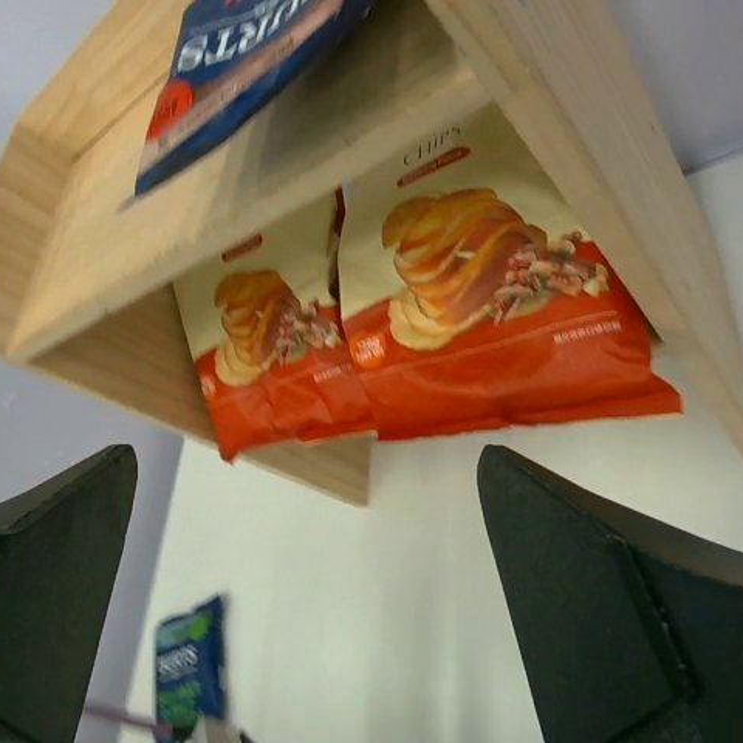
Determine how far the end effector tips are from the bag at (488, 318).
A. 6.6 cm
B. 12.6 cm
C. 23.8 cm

C. 23.8 cm

